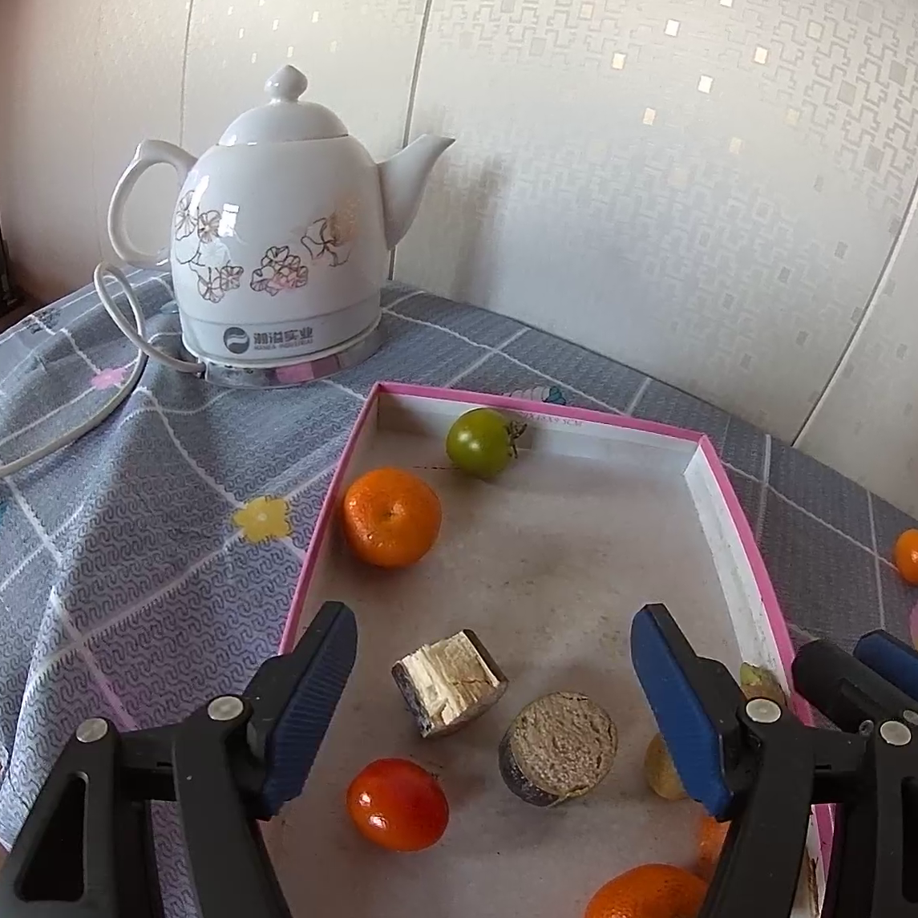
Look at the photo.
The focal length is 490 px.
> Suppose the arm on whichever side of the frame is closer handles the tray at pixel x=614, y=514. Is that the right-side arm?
Yes.
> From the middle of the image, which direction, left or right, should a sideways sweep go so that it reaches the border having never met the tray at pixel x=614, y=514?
Left.
